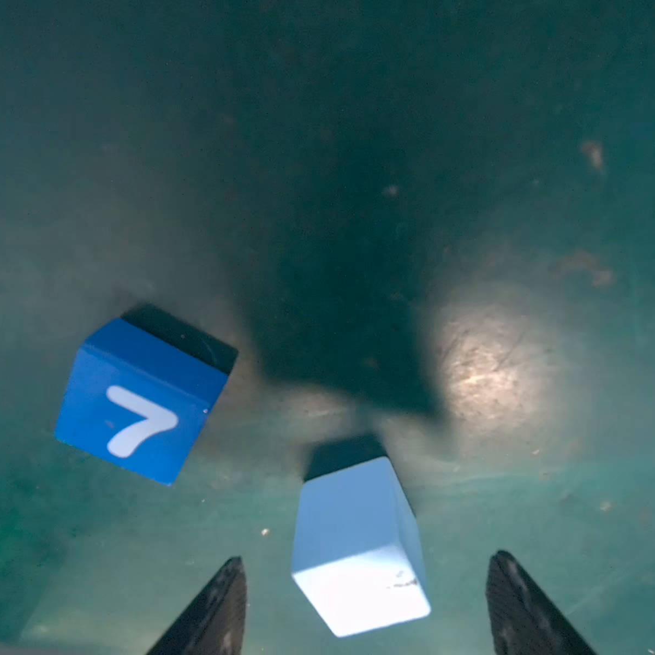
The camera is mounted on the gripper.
The left/right displacement of the dark blue cube at (142,399) relative to the tool tip is 51 mm to the left.
In the wrist camera view, aligning the jaws with the light-blue cube at (352,533) takes a move of 2 mm to the left and 8 mm up.
